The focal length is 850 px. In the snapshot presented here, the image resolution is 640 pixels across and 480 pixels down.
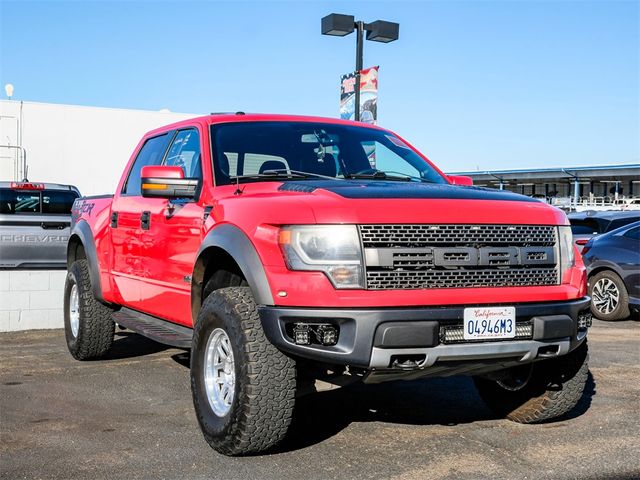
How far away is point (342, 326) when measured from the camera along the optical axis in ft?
13.4

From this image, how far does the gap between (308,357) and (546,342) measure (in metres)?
1.28

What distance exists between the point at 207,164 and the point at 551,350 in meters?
2.41

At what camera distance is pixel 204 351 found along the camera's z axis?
15.6 ft

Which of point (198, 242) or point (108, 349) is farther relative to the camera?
point (108, 349)

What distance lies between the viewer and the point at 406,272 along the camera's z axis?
4.20m

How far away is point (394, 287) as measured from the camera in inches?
164

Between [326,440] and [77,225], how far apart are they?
12.6 feet

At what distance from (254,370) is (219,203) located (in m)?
1.16

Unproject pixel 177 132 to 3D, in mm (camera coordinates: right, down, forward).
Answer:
(-1054, -795, 6254)

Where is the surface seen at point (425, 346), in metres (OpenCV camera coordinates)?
(0.51, 0.52, 4.10)

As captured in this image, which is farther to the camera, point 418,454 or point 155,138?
point 155,138

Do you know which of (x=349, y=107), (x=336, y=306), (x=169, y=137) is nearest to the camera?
(x=336, y=306)

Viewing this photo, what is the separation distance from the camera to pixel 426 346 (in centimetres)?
410

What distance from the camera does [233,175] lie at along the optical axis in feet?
17.5

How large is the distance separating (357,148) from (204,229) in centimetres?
142

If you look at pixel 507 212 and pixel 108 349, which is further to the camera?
pixel 108 349

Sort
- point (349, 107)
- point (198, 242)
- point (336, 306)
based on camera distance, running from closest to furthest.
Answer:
point (336, 306), point (198, 242), point (349, 107)

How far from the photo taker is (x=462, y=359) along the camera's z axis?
165 inches

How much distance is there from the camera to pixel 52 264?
10.1m

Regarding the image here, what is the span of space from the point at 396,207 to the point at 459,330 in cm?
69

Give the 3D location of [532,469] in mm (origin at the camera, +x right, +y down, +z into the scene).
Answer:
(1093, 1181, 4348)

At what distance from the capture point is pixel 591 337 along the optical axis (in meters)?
9.34
